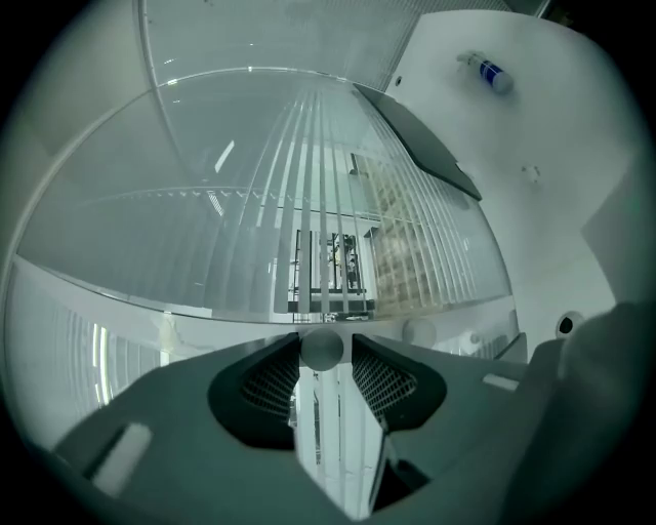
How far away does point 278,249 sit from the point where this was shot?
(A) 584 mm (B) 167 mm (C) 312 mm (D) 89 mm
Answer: (B)
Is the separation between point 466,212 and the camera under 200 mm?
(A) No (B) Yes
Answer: (A)
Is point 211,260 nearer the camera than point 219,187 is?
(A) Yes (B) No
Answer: (A)
